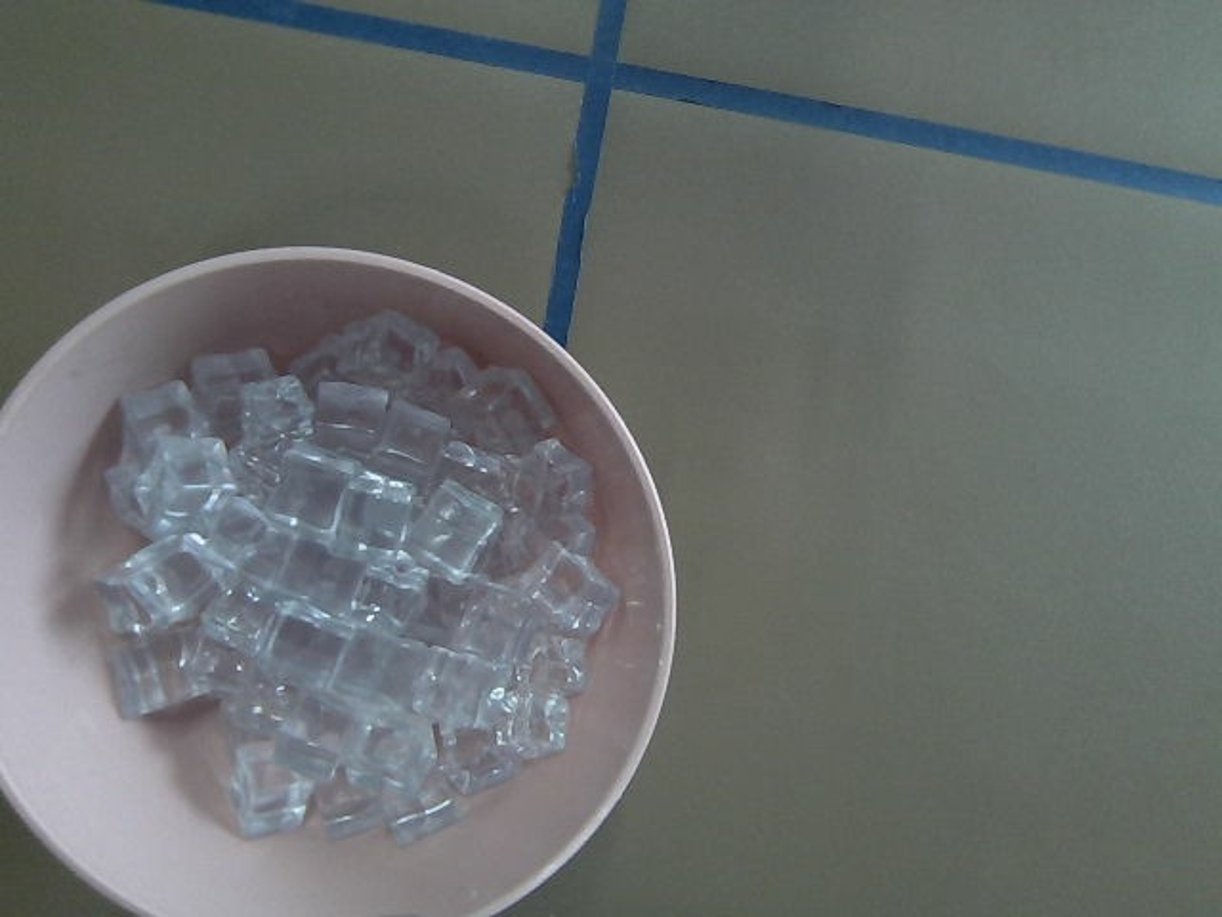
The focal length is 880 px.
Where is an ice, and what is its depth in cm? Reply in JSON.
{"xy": [172, 577], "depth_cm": 28.0}
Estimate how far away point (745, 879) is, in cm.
35.4
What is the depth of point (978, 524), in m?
0.352
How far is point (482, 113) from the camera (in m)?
0.336
